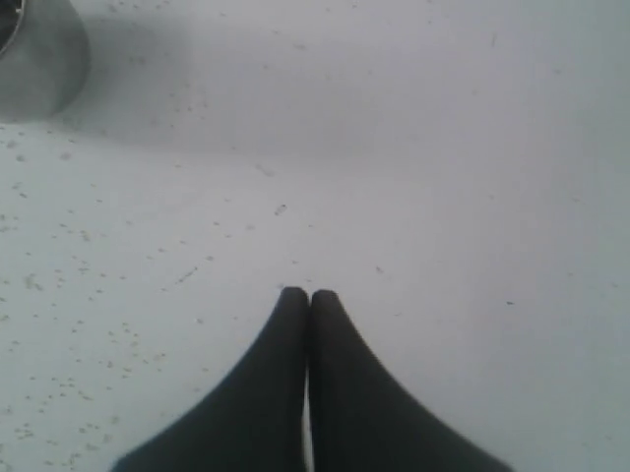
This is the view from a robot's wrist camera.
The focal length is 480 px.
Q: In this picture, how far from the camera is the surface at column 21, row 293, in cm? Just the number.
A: 26.6
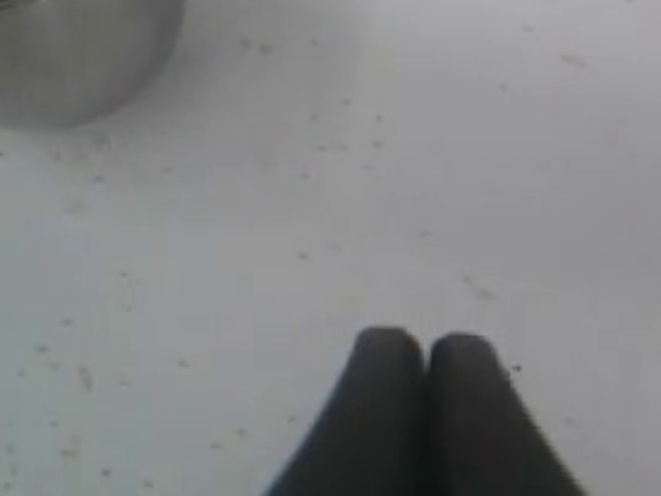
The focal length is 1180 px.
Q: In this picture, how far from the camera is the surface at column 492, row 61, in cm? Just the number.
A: 34.5
